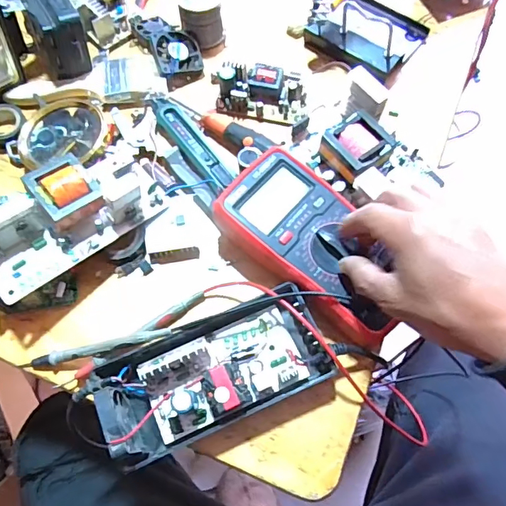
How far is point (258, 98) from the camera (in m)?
0.471
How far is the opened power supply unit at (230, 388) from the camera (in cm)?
36.7
